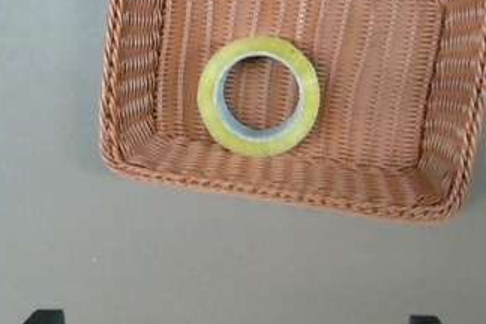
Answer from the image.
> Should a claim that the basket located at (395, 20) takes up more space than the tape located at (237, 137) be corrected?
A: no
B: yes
A
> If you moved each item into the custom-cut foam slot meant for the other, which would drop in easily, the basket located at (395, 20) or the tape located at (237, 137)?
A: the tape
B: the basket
A
